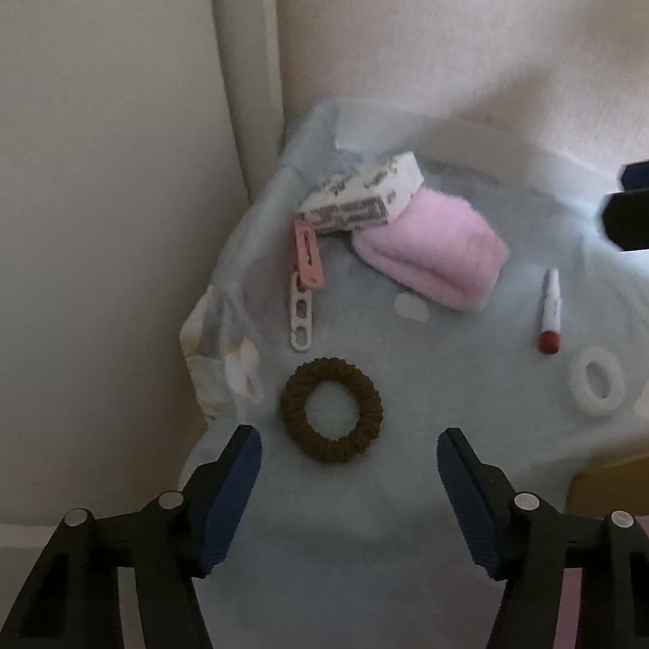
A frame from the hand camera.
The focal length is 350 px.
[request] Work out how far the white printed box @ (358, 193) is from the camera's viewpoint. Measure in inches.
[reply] 7.4
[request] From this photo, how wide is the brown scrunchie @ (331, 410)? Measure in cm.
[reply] 4.9
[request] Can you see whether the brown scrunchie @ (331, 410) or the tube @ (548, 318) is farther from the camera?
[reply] tube
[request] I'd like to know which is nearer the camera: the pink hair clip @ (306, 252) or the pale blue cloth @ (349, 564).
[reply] pale blue cloth
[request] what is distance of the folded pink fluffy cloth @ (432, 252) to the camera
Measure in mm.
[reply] 187
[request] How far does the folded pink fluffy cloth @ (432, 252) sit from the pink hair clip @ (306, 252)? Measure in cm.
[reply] 7.3
